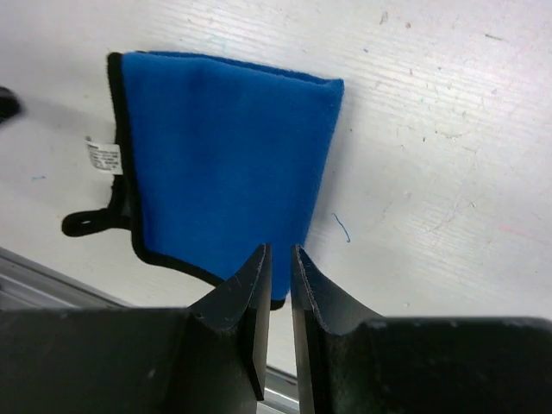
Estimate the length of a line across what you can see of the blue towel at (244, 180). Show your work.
Actual span: about 13.4 cm
Edges: (122, 158), (316, 193)
Apparent span = sqrt((316 - 122)^2 + (193 - 158)^2) = 197 px
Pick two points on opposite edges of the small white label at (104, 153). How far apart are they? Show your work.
Actual span: about 2.0 cm
Edges: (100, 171), (107, 144)
Apparent span = sqrt((107 - 100)^2 + (171 - 144)^2) = 28 px
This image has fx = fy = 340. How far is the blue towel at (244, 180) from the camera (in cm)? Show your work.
Distance = focal length * actual span / apparent span = 340 * 13.4 / 197 = 23.1 cm
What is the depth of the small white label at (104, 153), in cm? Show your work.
Distance = focal length * actual span / apparent span = 340 * 2.0 / 28 = 24.3 cm
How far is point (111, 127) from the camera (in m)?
0.26
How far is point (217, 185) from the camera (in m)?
0.23
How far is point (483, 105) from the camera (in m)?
0.20
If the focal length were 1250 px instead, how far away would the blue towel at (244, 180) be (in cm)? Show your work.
Distance = focal length * actual span / apparent span = 1250 * 13.4 / 197 = 85.0 cm
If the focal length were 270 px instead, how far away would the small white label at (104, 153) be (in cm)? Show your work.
Distance = focal length * actual span / apparent span = 270 * 2.0 / 28 = 19.3 cm
